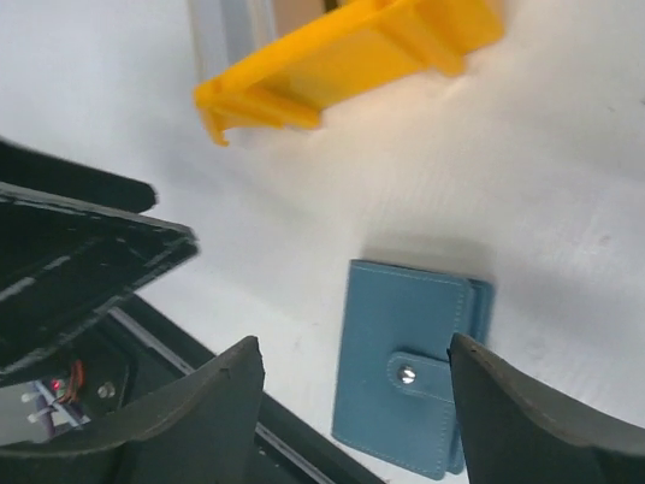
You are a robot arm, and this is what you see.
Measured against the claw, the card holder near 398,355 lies right.
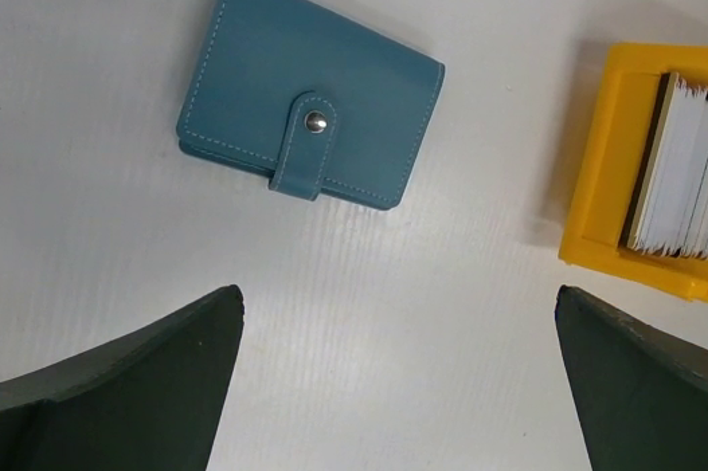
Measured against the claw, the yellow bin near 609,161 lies right.
